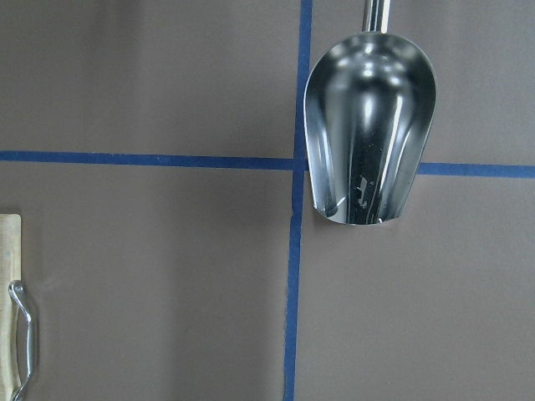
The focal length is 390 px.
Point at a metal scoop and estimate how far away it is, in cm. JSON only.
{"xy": [369, 129], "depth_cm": 30.0}
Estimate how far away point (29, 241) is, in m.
0.365
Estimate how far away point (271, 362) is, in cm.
34.0
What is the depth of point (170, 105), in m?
0.349
